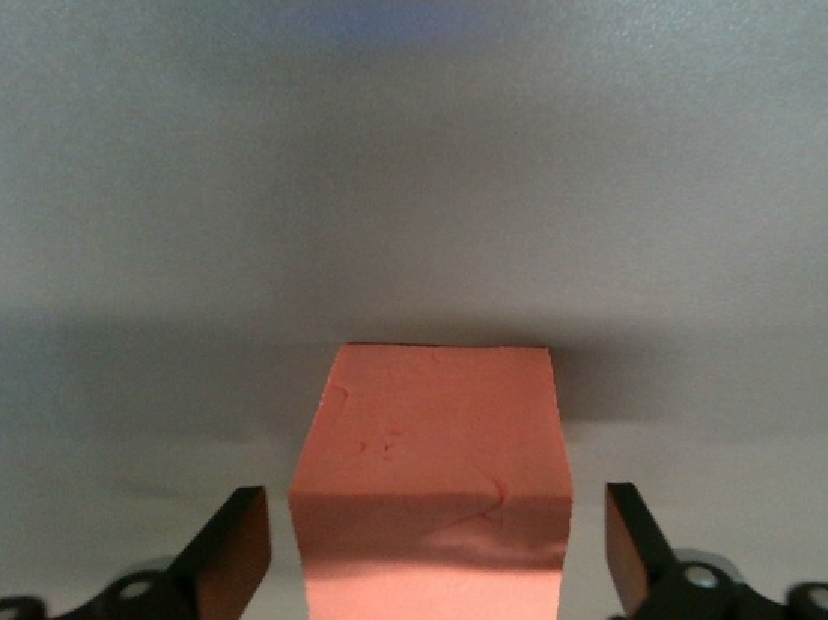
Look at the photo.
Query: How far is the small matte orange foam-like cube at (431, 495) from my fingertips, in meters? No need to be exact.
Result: 0.04 m.
